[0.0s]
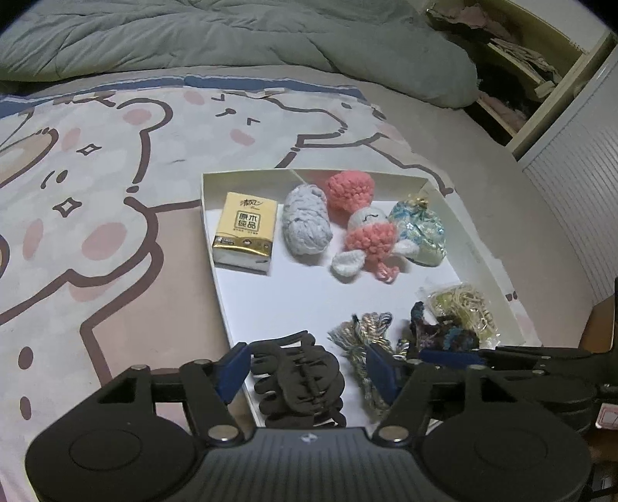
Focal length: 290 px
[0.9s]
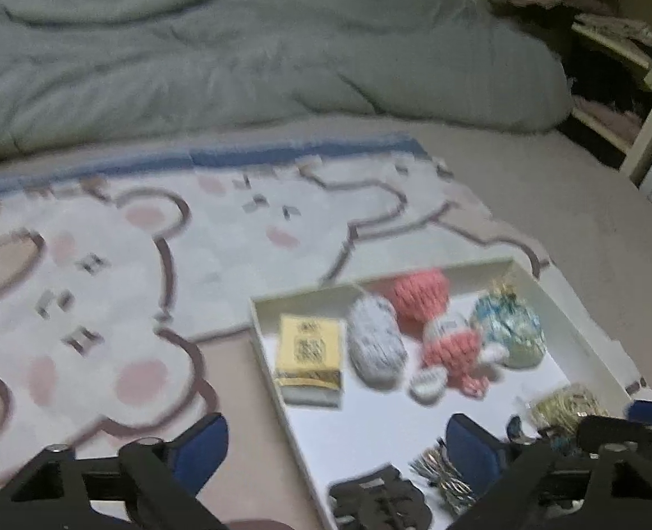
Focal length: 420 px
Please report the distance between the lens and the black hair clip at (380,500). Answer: 23.7 centimetres
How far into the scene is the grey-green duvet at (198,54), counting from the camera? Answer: 73.4 centimetres
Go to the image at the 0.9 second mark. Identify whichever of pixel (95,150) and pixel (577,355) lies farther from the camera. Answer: Pixel (95,150)
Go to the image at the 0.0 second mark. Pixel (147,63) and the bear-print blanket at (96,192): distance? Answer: 43.3 centimetres
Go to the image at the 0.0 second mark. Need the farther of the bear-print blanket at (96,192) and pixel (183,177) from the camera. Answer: Pixel (183,177)
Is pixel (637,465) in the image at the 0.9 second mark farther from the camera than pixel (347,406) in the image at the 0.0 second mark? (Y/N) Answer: N
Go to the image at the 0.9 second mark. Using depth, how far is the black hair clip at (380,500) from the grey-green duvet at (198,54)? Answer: 81.5 centimetres
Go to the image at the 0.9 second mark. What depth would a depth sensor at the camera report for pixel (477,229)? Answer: 56.7 centimetres
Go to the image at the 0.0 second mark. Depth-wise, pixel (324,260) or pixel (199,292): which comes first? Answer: Pixel (199,292)
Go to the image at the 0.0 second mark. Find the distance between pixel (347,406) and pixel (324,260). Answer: 14.9 centimetres
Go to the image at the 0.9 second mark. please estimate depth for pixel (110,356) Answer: 32.8 centimetres
